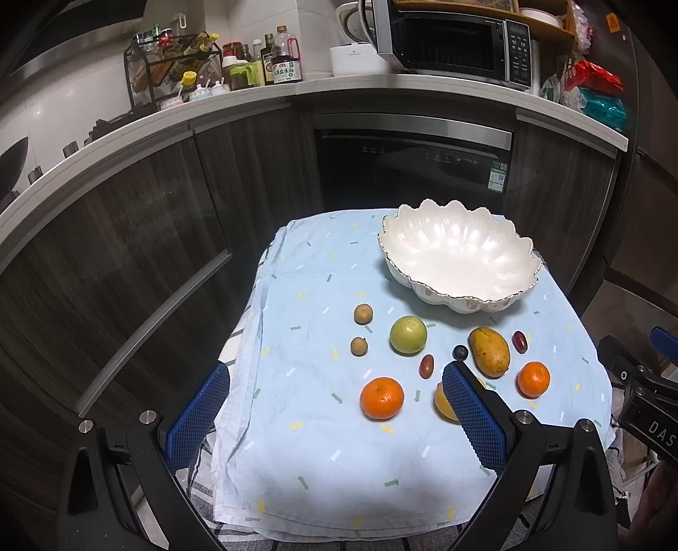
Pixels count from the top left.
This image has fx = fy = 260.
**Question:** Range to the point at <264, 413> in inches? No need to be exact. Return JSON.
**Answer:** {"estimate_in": 11}

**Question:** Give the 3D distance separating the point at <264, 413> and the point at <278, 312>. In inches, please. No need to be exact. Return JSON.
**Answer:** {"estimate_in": 6}

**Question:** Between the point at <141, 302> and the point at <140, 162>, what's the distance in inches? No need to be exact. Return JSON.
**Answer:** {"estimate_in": 11}

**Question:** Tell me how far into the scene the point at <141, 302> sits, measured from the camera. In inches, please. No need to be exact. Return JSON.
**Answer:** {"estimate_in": 17}

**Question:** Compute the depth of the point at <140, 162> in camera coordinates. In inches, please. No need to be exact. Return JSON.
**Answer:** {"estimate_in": 14}

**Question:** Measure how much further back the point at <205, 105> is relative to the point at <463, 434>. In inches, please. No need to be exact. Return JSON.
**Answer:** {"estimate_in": 7}

